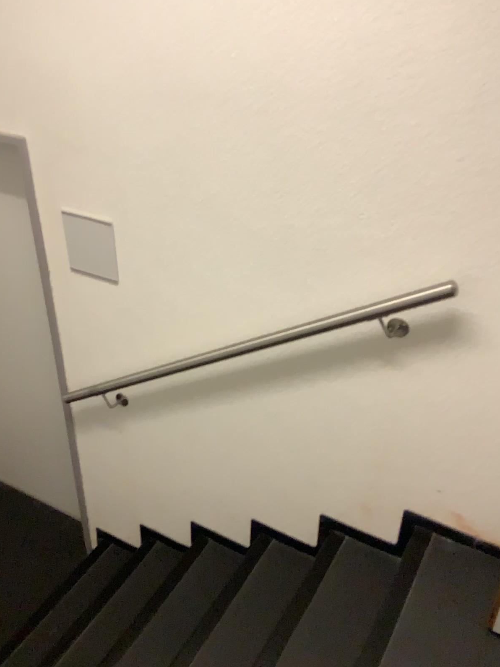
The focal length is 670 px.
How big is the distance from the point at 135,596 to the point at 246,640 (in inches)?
26.4

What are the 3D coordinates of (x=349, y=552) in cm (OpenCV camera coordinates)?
(33, 73, 223)

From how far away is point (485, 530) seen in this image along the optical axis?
1965mm

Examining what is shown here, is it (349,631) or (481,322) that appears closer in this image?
(481,322)

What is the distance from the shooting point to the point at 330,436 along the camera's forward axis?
2.11 m

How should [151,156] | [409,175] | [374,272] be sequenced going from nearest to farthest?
1. [409,175]
2. [374,272]
3. [151,156]

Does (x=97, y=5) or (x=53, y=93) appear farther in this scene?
(x=53, y=93)

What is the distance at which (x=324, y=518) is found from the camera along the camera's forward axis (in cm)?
229

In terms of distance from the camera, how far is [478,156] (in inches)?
58.7

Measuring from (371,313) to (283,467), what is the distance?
0.74 meters

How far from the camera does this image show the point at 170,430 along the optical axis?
2476 millimetres

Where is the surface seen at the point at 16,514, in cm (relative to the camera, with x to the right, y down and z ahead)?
(-120, 93, 340)

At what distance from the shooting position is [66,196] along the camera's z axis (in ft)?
7.11

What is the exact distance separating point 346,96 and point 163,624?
6.07 ft

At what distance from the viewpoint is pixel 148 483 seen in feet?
8.88

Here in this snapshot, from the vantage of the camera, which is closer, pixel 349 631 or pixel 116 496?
pixel 349 631

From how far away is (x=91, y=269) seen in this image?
7.46 ft

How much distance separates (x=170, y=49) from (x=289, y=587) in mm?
1711

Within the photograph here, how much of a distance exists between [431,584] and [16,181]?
6.41 ft

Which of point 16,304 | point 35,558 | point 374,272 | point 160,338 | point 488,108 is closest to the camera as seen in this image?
point 488,108

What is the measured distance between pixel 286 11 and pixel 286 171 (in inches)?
15.0

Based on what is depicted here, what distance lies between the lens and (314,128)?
1650 millimetres

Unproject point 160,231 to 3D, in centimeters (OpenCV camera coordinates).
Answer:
(-28, -31, 205)
